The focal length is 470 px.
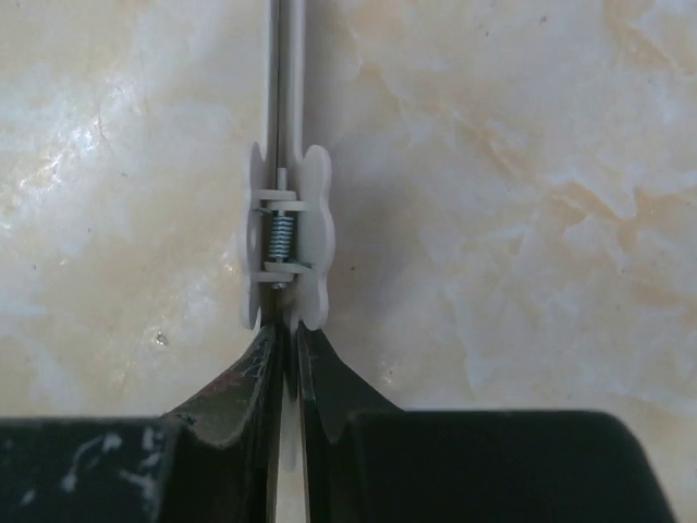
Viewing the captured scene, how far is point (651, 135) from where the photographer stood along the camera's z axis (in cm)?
15.4

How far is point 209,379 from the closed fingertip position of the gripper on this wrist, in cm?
3.5

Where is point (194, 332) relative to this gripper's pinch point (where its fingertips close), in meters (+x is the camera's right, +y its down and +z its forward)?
(-0.034, 0.002, 0.005)

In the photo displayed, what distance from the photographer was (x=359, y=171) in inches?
5.89

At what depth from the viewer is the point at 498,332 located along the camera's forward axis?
0.521 ft

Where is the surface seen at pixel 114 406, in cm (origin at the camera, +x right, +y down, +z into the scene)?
(-8.0, 5.0, 15.4)

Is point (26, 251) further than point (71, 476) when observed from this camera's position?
Yes

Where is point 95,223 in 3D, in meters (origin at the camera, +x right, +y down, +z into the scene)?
(-0.083, -0.012, 0.146)

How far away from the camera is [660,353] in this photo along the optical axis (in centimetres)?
16.3

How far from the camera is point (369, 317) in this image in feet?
0.510

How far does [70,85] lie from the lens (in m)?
0.141

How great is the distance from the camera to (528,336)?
0.160m

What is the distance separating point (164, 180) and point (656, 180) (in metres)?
0.155

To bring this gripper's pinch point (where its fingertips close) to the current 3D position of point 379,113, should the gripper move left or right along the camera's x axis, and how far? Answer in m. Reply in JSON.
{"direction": "right", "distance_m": 0.027}

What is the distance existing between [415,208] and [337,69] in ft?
0.163

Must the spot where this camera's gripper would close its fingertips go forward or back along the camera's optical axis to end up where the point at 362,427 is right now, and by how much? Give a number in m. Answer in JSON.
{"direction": "back", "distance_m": 0.109}

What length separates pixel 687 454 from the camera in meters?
0.168

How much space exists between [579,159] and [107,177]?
0.150m

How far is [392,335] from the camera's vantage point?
15.7 cm

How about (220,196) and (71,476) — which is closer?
(71,476)

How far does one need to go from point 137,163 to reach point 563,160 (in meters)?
0.134

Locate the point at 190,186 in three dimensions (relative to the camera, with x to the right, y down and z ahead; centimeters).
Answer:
(-5.1, -2.4, 14.7)

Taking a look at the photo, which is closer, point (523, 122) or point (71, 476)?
point (71, 476)

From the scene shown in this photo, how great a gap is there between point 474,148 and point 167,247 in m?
0.103

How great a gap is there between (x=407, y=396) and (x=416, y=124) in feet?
0.289
